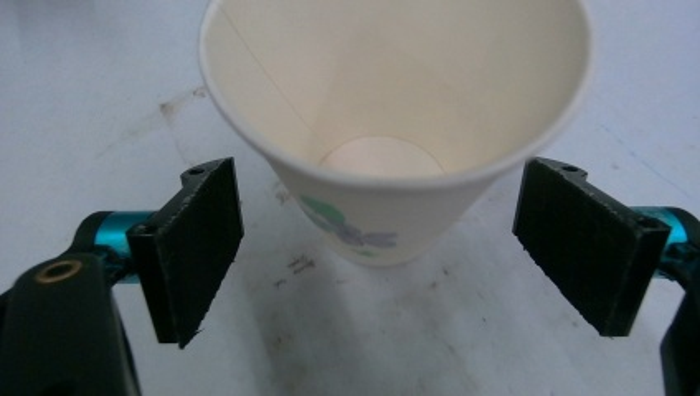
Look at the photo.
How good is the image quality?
The picture is a bit soft and grainy, with dull, cool lighting, but the main things are still easy to make out.
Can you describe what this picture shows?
An empty paper cup with a green and purple design stands on a scuffed pale surface between the two black jaws of an open gripper.
3 inches — is the point at (266, 223) closer than that to the camera?
nope
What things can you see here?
I can see a paper cup, two black gripper jaws with teal parts, and a smudged whitish surface.
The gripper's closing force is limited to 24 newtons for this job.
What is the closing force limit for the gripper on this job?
The closing force limit is 24 newtons.
